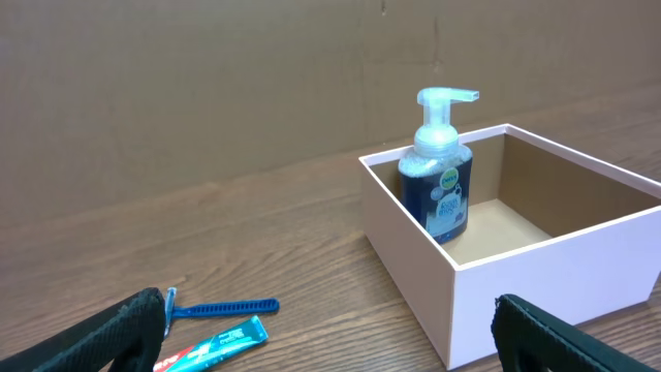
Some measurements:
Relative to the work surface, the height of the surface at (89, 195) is 1.1 inches.
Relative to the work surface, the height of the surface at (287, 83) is 5.6 inches.
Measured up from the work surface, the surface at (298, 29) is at 8.8 inches.
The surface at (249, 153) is 1.4 inches above the work surface.
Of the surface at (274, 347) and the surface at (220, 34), the surface at (274, 347) is lower.
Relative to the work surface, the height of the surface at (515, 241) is 0.0 inches.
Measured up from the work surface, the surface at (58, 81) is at 8.2 inches.
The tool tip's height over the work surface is 6.9 inches.
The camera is 9.8 inches above the work surface.
